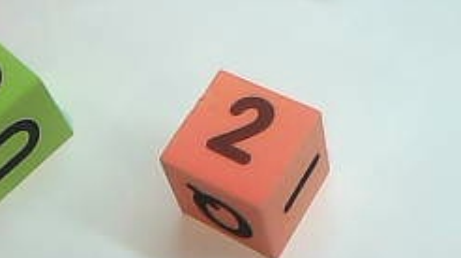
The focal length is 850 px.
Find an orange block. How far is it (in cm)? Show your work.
Pixel: (244, 161)
Endpoints: (181, 125), (314, 195)
Size in pixels = sqrt((314 - 181)^2 + (195 - 125)^2) = 150 px
True size: about 6.7 cm
Distance = focal length * true size / size in pixels = 850 * 6.7 / 150 = 38.0 cm
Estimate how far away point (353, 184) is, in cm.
38.8
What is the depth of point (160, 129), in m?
0.42
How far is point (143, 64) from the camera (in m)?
0.45
